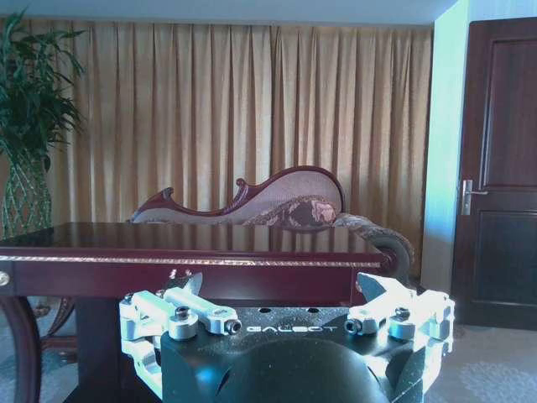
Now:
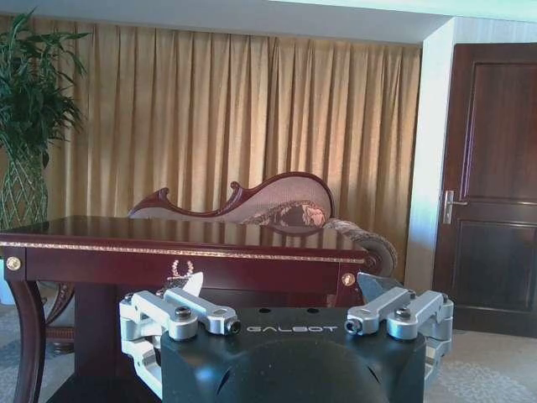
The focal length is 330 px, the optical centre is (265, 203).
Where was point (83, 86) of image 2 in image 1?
[82, 87]
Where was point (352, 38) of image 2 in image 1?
[358, 22]
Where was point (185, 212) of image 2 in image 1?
[190, 212]
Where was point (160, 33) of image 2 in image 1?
[158, 27]
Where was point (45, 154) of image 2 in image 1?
[46, 158]
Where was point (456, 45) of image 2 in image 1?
[471, 23]
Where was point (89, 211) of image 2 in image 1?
[94, 214]
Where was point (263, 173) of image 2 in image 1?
[269, 168]
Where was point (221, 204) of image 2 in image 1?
[227, 202]
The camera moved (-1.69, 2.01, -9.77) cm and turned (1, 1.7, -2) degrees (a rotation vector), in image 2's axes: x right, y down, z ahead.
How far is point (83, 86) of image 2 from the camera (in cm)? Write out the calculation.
In image 1: (82, 87)
Lens distortion: small
Without the rotation = (82, 87) rotated by (-1, -1.7, 2) degrees = (74, 85)
Parallax in x = 74 − 83 = -9 px, too small to triangulate
Depth ≈ 306.2 cm
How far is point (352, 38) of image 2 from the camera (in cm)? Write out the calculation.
In image 1: (358, 22)
Lens distortion: small
Without the rotation = (358, 22) rotated by (-1, -1.7, 2) degrees = (353, 34)
Parallax in y = 34 − 38 = -4 px, too small to triangulate
Depth ≈ 296.9 cm
